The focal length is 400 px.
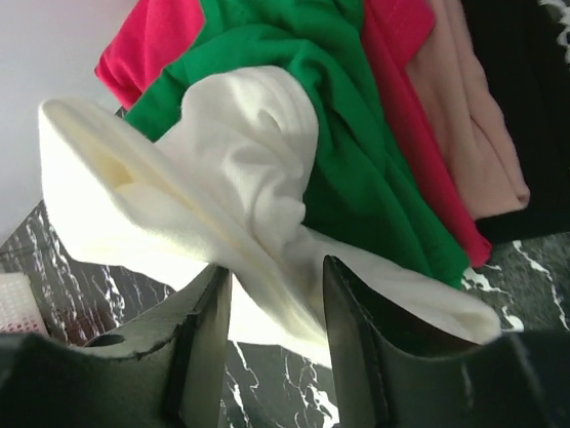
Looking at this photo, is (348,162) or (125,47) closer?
(348,162)

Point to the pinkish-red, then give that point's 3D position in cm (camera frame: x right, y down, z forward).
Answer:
(170, 24), at (-6.7, -11.2, 23.4)

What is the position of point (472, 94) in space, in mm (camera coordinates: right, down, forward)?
(87, -55, 186)

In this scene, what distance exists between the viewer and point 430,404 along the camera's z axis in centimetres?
5.3

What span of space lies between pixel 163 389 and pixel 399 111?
16.2 centimetres

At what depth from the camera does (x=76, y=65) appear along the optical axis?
1.080 feet

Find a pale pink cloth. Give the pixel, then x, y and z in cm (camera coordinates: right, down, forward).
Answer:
(473, 116), at (8.8, -4.6, 18.8)

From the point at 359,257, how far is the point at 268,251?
40 millimetres

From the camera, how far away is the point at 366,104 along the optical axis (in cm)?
17.0

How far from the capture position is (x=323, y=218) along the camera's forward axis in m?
0.187

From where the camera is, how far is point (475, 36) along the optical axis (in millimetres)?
188

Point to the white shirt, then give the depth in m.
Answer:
(247, 178), 0.137 m

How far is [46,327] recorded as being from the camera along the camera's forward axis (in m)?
0.818

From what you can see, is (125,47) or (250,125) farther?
(125,47)

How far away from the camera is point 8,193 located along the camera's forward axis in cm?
56.8

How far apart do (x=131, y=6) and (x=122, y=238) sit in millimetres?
231

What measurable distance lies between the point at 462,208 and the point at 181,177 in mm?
139

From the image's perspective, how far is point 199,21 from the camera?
0.223 metres

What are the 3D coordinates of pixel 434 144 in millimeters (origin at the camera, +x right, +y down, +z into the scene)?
(71, -33, 191)

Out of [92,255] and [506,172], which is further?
[506,172]
